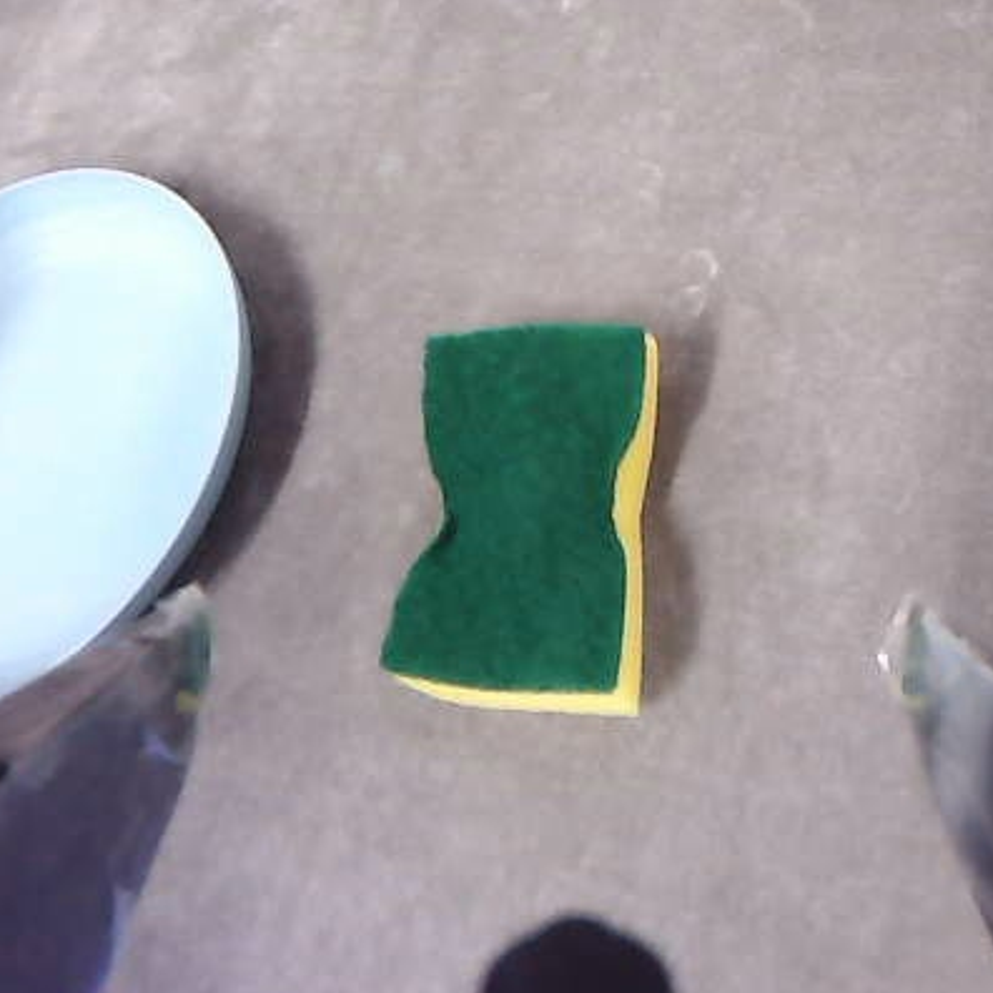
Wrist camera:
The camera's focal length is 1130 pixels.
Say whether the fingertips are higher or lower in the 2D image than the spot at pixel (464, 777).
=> higher
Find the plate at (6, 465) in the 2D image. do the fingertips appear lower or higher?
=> lower
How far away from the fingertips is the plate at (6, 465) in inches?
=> 13.6 inches
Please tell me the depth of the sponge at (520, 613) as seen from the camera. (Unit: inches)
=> 11.5 inches
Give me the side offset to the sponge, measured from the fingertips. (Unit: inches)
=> left 0.4 inches
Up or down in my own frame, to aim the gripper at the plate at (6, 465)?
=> down
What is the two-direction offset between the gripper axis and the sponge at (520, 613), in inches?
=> left 0.4 inches, down 3.2 inches
